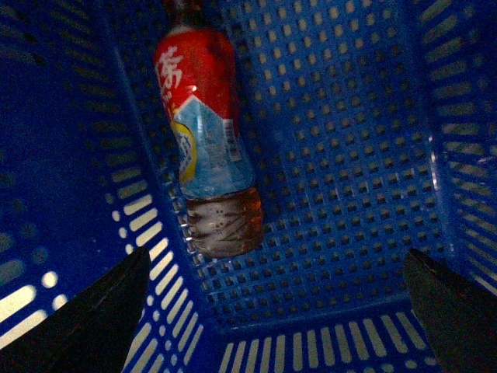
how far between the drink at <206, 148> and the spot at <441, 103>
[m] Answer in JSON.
{"value_m": 0.182}
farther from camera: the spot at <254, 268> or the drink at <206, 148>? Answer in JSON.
{"value": "spot at <254, 268>"}
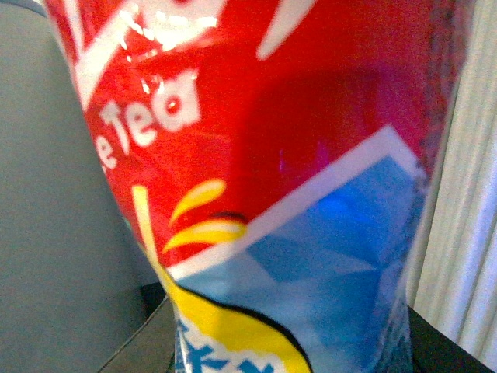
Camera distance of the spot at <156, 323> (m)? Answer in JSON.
{"value_m": 0.072}
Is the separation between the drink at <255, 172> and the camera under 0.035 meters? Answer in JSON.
{"value": false}
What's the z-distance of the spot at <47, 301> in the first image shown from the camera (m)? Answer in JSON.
{"value_m": 0.168}
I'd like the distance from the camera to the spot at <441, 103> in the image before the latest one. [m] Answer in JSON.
{"value_m": 0.234}
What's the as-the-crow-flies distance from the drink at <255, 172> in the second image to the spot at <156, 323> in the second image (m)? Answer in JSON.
{"value_m": 0.044}
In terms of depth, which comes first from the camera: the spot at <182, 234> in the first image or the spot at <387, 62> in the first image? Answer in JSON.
{"value": "spot at <387, 62> in the first image"}
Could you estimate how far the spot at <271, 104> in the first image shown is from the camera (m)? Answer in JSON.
{"value_m": 0.266}
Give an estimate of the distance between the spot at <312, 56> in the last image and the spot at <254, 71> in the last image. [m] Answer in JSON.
{"value_m": 0.010}
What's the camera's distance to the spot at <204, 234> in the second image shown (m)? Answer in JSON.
{"value_m": 0.061}
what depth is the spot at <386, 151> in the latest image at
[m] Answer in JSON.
{"value_m": 0.062}
